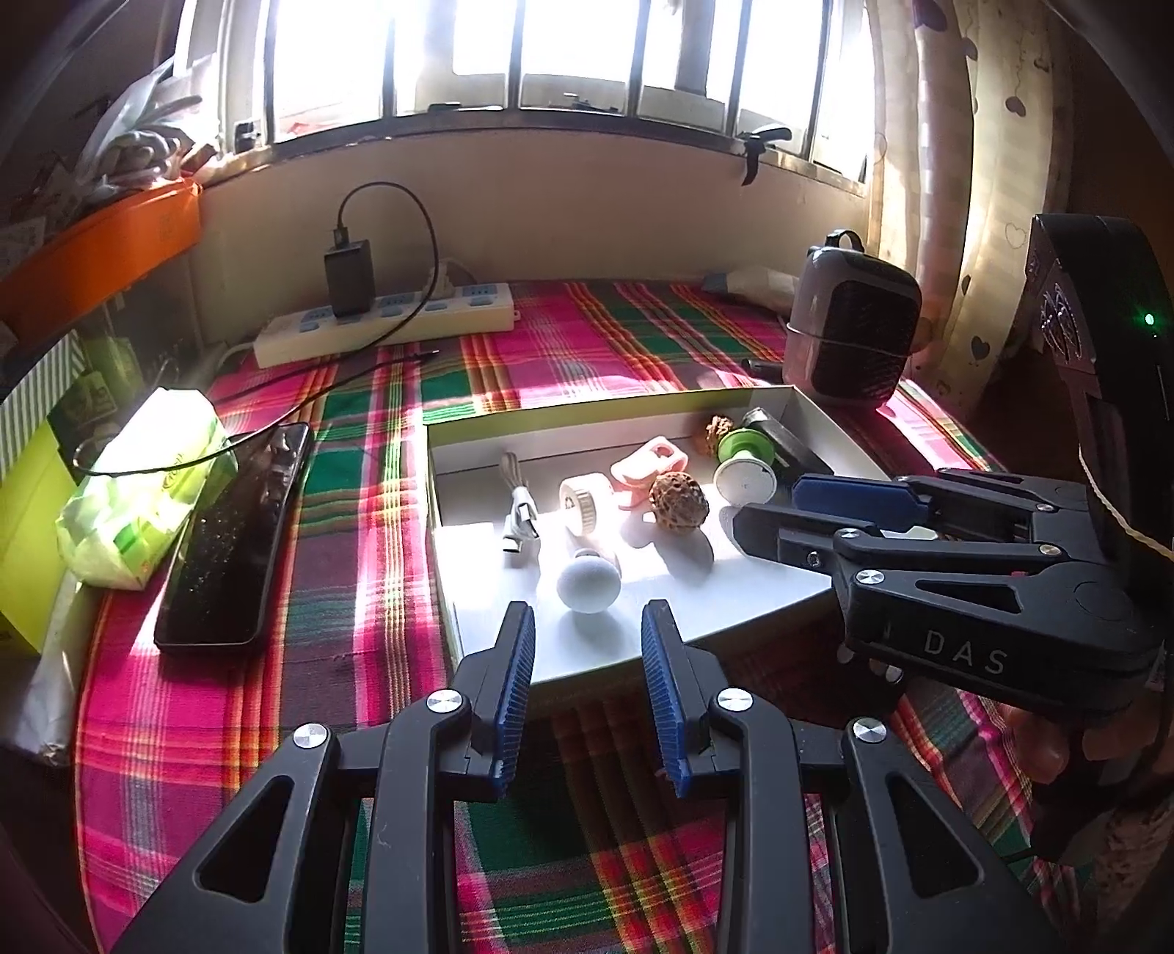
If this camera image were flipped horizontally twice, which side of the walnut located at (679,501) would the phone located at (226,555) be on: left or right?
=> left
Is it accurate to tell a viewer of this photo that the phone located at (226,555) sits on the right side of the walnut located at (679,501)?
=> no
